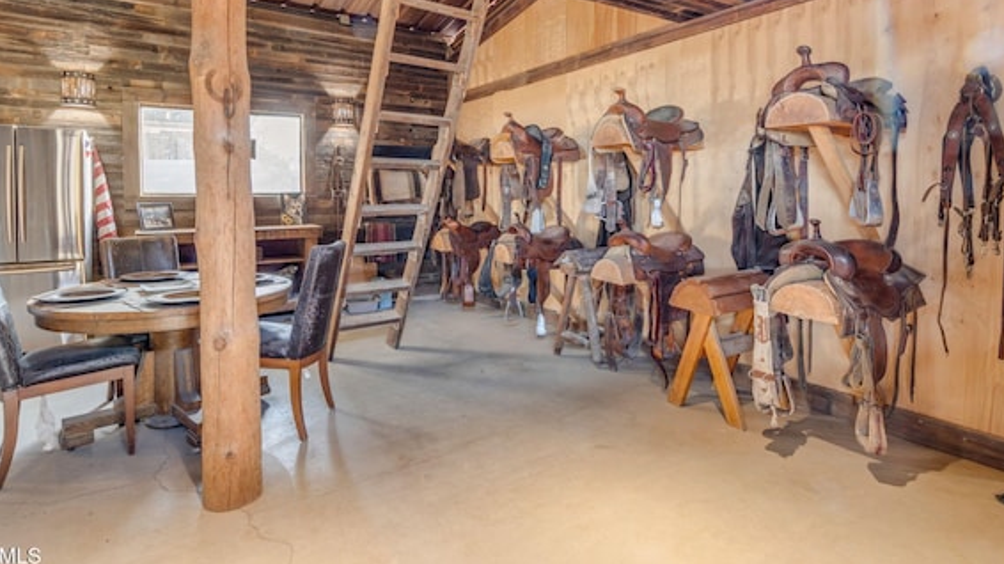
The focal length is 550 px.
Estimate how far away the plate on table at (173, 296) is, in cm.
263.5
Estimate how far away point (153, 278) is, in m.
3.320
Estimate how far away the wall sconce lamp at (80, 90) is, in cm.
498.0
